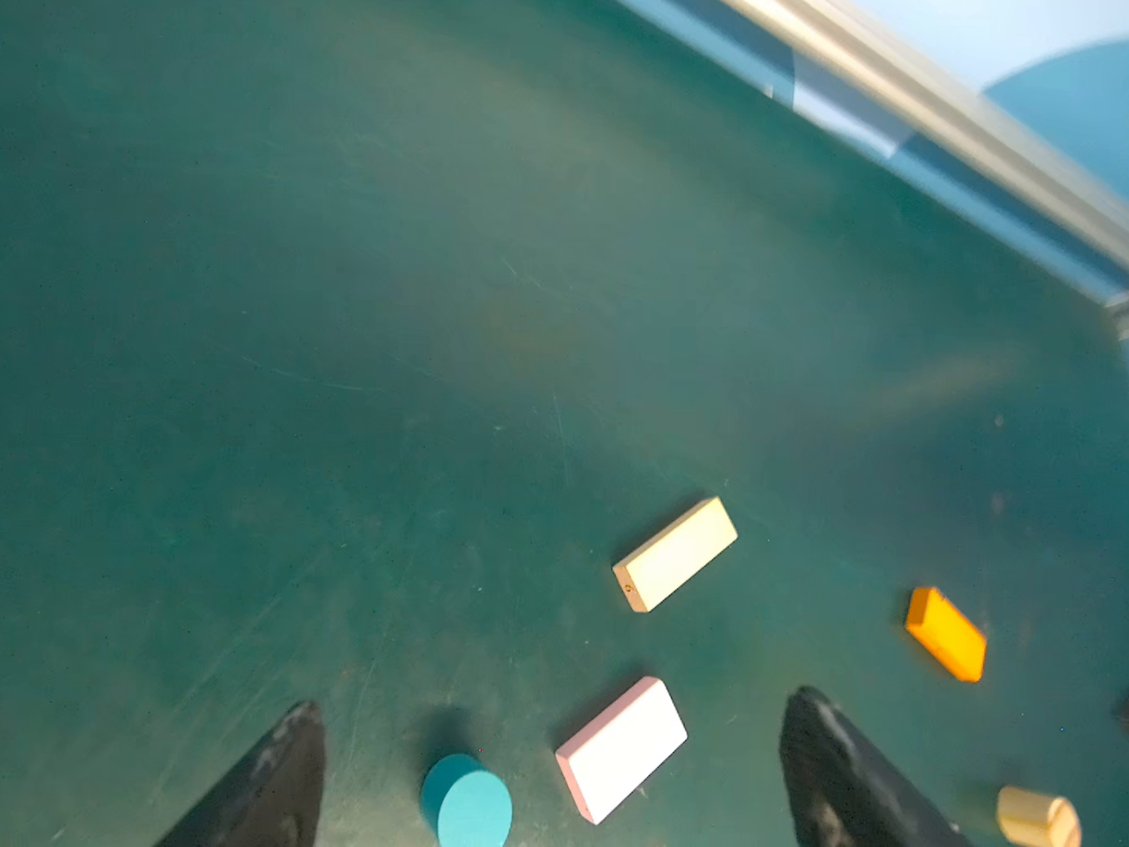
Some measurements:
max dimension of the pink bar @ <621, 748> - 61 mm
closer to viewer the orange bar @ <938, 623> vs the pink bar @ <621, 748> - the pink bar
